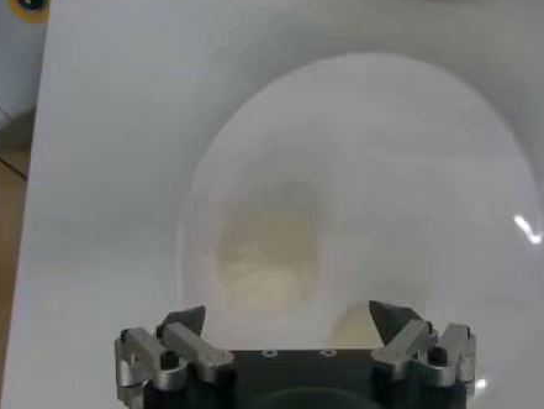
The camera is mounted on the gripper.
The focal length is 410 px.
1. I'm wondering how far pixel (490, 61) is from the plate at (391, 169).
14 cm.
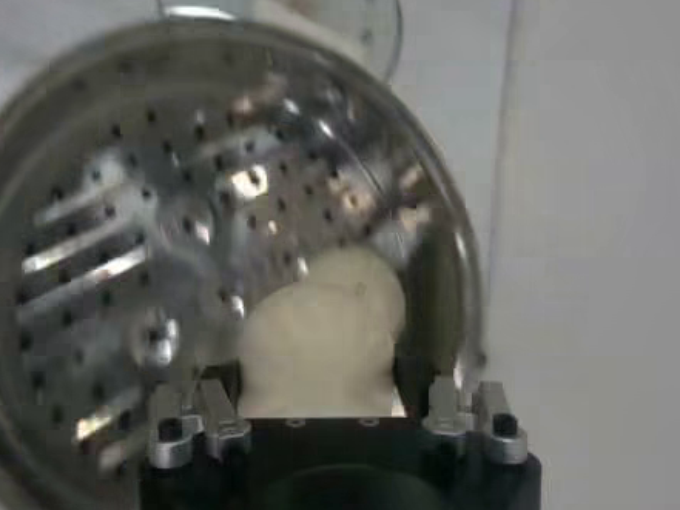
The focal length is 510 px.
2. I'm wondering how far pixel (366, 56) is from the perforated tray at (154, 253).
36 cm.
